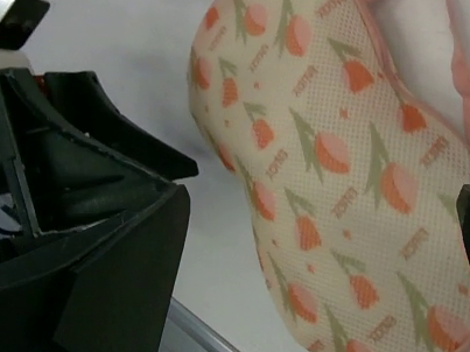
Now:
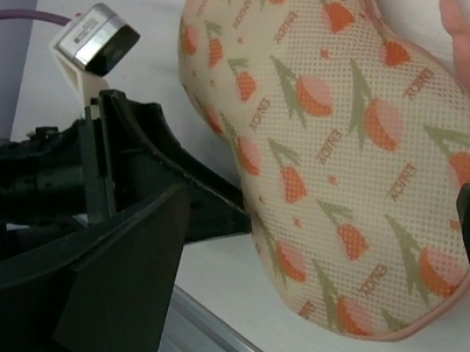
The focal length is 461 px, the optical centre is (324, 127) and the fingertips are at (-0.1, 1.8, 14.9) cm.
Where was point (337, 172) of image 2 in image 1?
[351, 227]
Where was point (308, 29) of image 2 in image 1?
[328, 86]
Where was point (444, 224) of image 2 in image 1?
[453, 287]
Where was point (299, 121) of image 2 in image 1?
[316, 175]
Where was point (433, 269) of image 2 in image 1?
[440, 326]
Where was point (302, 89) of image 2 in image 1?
[320, 145]
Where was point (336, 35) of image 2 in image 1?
[355, 95]
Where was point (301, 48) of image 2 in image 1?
[320, 105]
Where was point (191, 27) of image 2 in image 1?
[204, 60]
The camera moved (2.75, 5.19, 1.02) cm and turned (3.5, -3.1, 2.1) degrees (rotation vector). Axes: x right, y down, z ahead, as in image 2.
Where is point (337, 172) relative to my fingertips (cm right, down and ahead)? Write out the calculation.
Same point in image 1: (351, 227)
Lens distortion: small
With the camera's turn undone = (351, 227) rotated by (-3.5, 3.1, -2.1) degrees = (381, 256)
Disparity in y = 256 - 172 = 84 px
Pixels from centre = 256 - 127 = 129 px
Depth = (focal length * move down - pixels from centre * move ahead) / disparity = (461 * 5.19 - 129 * 1.02) / 84 = (2392.59 - 131.58) / 84 = 2261.01 / 84 = 26.9 cm
Right of the camera = (x - centre x) * depth / focal length = (337 - 324) * 26.9 / 461 = 0.8 cm
Down from the camera = (y - centre y) * depth / focal length = (172 - 127) * 26.9 / 461 = 2.6 cm
From the fingertips = (right, down, depth) - fingertips = (0.8, 2.6, 26.9) - (-0.1, 1.8, 14.9) = (0.9, 0.8, 12.0) cm
Between the fingers? no
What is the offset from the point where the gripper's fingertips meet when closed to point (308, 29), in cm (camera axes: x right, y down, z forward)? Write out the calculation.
Same point in image 1: (328, 86)
Lens distortion: small
With the camera's turn undone = (328, 86) rotated by (-3.5, 3.1, -2.1) degrees = (352, 114)
Disparity in y = 114 - 29 = 85 px
Pixels from centre = 114 - 127 = -13 px
Depth = (focal length * move down - pixels from centre * move ahead) / disparity = (461 * 5.19 - (-13) * 1.02) / 85 = (2392.59 - (-13.26)) / 85 = 2405.85 / 85 = 28.3 cm
Right of the camera = (x - centre x) * depth / focal length = (308 - 324) * 28.3 / 461 = -1.0 cm
Down from the camera = (y - centre y) * depth / focal length = (29 - 127) * 28.3 / 461 = -6.0 cm
From the fingertips = (right, down, depth) - fingertips = (-1.0, -6.0, 28.3) - (-0.1, 1.8, 14.9) = (-0.9, -7.8, 13.4) cm
Between the fingers? no
